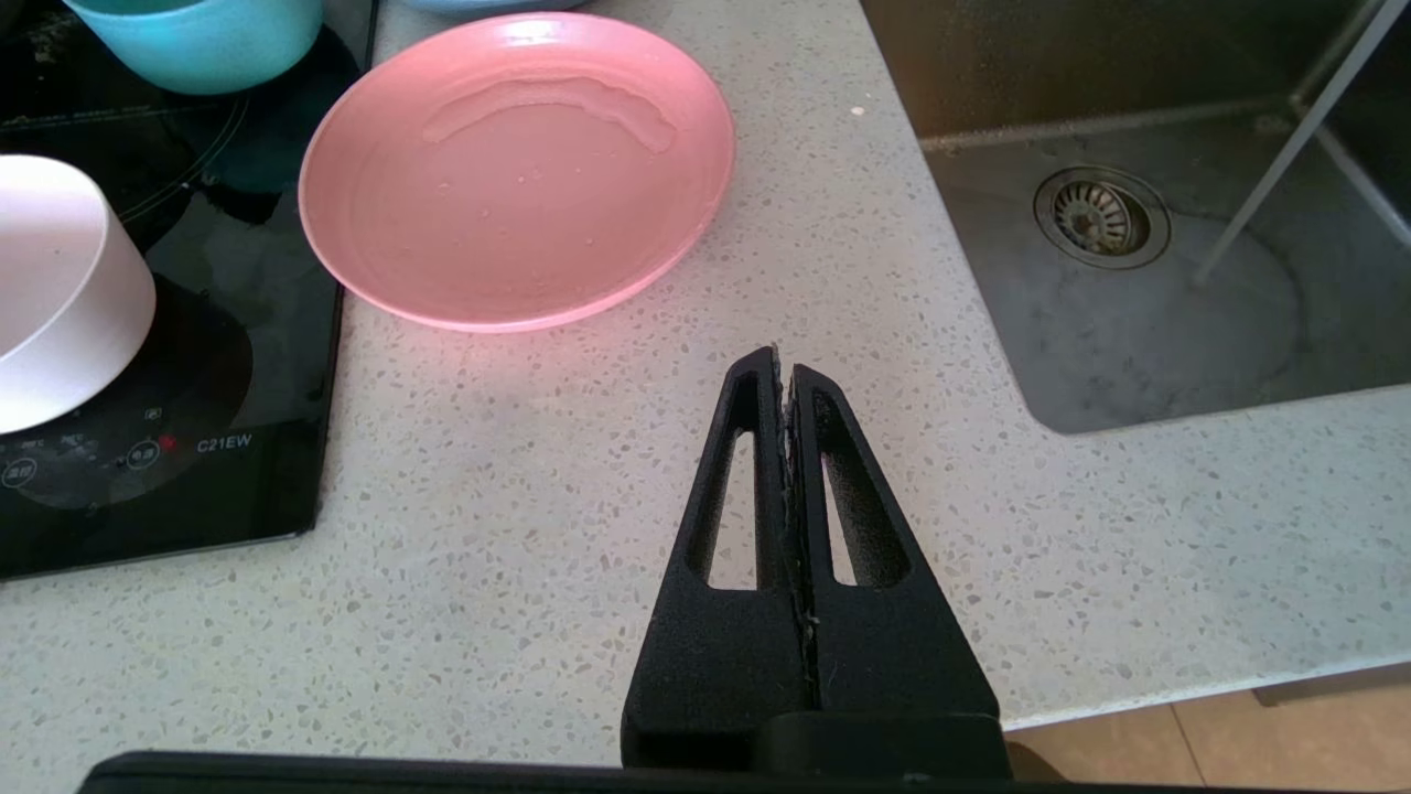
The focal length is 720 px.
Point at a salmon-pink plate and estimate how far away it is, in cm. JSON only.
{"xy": [518, 164], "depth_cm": 36.8}
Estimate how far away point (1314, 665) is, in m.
0.248
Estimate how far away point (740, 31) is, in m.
0.406
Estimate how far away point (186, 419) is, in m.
0.302
